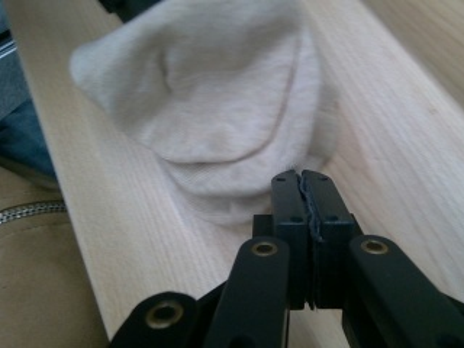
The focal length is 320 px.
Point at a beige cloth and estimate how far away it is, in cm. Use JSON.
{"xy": [203, 79], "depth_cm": 10.3}
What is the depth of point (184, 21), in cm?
10.7
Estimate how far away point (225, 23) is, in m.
0.11
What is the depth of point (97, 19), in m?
0.18
